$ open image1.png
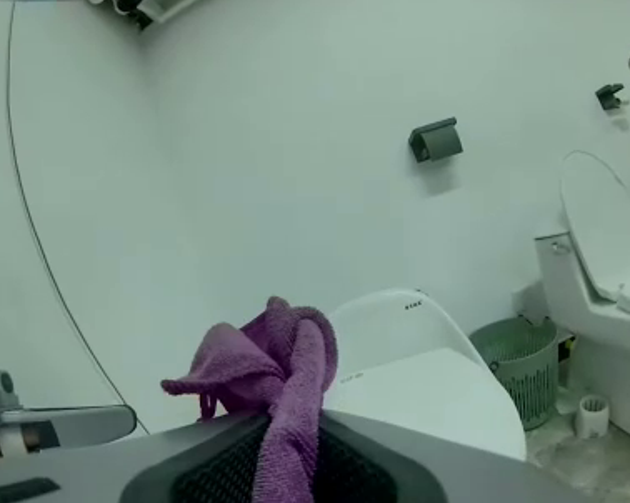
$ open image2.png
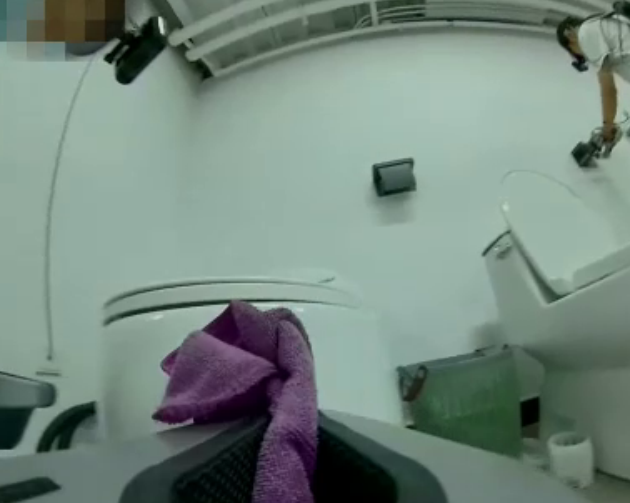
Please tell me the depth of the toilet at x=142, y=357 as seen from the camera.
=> approximately 15.9 cm
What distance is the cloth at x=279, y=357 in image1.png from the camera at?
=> approximately 10.4 cm
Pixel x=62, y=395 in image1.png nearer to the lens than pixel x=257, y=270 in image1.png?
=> yes
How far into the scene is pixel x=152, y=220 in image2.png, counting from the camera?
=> approximately 108.0 cm
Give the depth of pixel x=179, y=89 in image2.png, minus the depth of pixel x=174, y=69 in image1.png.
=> 37.0 cm
